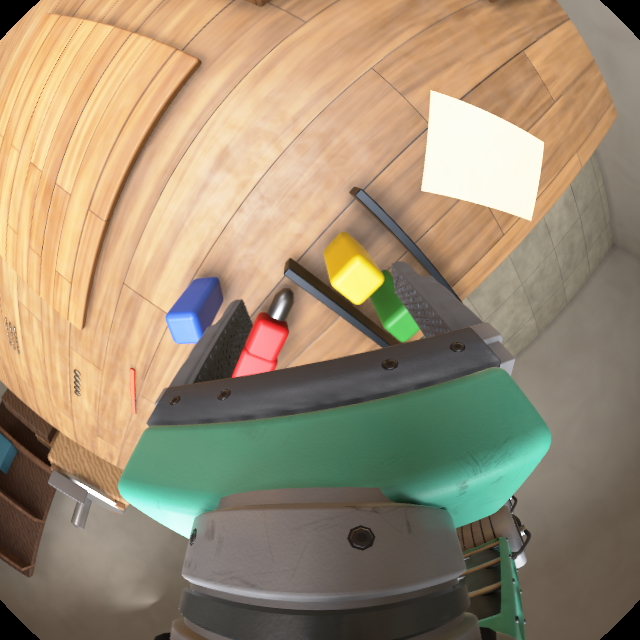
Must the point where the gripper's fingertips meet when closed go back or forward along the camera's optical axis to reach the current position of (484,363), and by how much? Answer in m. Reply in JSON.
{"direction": "back", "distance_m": 0.128}

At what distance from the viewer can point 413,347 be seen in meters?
0.072

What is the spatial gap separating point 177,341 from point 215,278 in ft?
0.426

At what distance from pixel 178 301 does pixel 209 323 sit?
5.9cm

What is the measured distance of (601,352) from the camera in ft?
3.729

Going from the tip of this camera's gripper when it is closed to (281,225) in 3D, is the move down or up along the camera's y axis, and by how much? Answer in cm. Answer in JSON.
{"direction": "up", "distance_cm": 13.0}

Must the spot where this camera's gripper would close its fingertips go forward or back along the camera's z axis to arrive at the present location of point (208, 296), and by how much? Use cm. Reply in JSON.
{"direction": "forward", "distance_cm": 17.9}

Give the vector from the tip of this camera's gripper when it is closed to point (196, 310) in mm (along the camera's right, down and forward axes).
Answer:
(-168, 5, 138)

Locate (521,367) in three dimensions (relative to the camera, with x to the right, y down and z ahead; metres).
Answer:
(1.799, 0.424, 1.766)

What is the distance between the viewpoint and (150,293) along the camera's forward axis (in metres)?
0.423

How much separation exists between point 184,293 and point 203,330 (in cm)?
7.7

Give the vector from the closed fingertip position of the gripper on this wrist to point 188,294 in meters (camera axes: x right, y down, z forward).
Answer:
(-0.201, -0.021, 0.173)

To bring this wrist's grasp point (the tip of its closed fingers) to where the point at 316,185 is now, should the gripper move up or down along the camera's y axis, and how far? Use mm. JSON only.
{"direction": "up", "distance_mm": 185}

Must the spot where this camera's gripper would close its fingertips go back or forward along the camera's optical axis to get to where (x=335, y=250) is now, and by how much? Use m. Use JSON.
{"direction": "forward", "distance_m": 0.167}

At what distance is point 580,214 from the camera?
112.3 cm

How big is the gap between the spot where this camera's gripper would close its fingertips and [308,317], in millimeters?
295

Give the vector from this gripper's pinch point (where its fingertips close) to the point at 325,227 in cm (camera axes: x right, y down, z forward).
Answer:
(1.0, -12.8, 20.3)

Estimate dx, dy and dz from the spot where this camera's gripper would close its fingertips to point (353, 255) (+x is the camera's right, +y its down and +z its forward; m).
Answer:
(0.040, -0.058, 0.108)

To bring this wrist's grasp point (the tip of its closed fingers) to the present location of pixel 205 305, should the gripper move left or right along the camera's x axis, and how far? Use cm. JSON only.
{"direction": "left", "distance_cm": 16.6}

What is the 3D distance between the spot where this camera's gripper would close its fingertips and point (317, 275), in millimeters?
255
